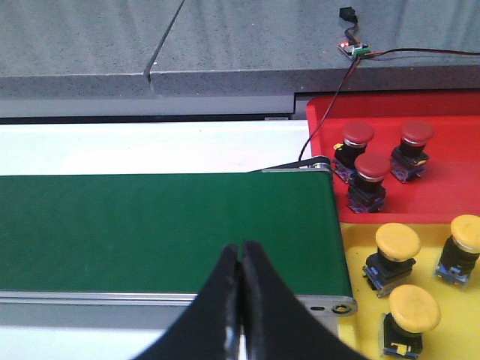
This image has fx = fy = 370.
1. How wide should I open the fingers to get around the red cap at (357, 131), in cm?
3.6 cm
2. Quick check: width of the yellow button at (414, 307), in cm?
3.6 cm
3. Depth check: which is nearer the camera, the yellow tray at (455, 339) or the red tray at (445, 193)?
the yellow tray
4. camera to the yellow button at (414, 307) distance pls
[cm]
28.5 cm
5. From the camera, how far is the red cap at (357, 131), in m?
0.441 m
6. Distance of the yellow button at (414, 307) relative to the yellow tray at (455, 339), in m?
0.092 m
